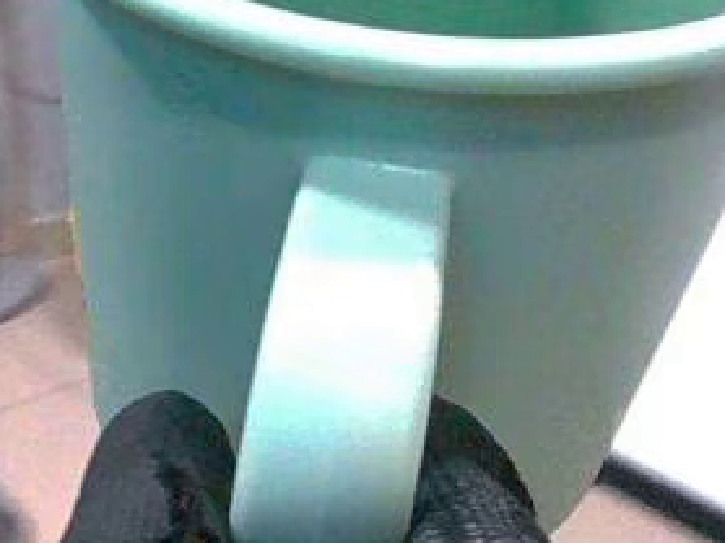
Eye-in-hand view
How far off is the spot at (546, 323) from whoever took this picture? (Unit: m) Answer: Roughly 0.101 m
How far off is the spot at (139, 219) from whoever took this picture? (Unit: m) Answer: Roughly 0.102 m
How far off is the spot at (559, 492) from whoever took this picture? (Unit: m) Answer: Roughly 0.131 m
How far off is the spot at (606, 92) from whoever took this picture? (Unit: m) Answer: Roughly 0.083 m
How far off is the spot at (497, 48) from whoever took this picture? (Unit: m) Answer: Roughly 0.079 m
How far off is the spot at (393, 526) from whoever took this picture? (Unit: m) Answer: Roughly 0.071 m
For the log: distance between the spot at (393, 526) and the spot at (546, 323)? (Unit: m) Answer: Roughly 0.035 m
